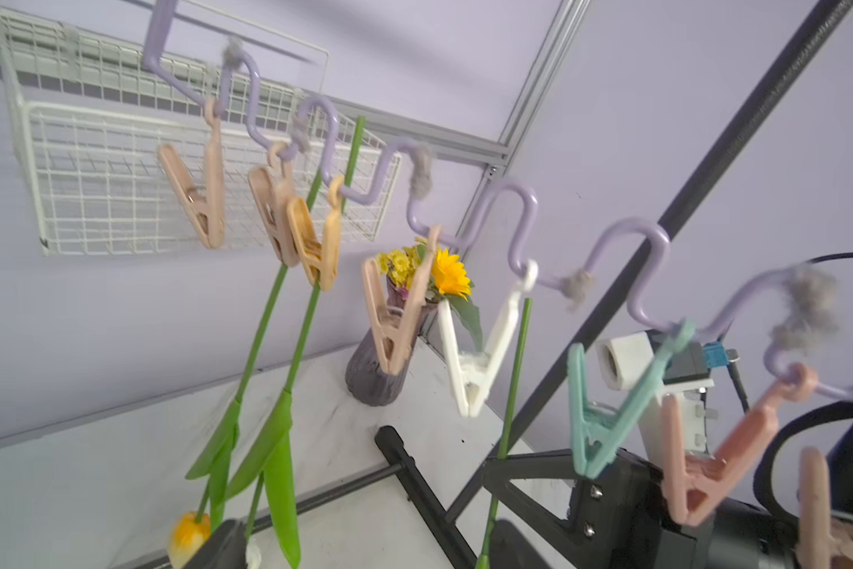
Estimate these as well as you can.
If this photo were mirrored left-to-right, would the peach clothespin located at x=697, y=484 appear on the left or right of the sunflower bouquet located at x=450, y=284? Left
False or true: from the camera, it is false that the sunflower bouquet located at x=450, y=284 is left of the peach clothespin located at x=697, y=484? False
